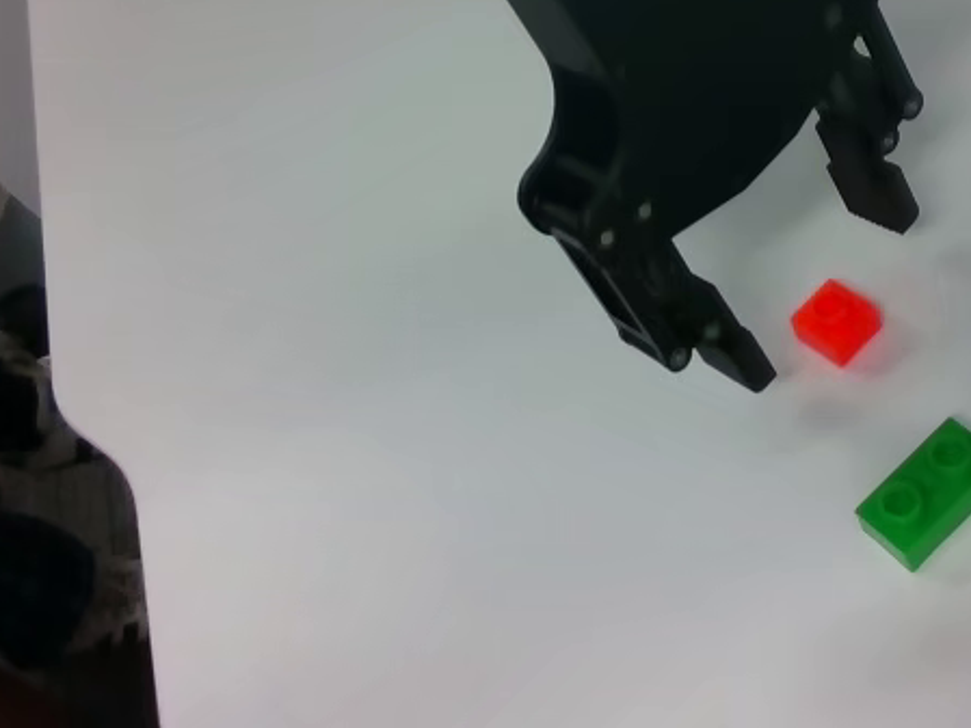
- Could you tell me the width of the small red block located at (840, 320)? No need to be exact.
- about 2 cm
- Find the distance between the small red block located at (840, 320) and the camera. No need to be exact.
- about 32 cm
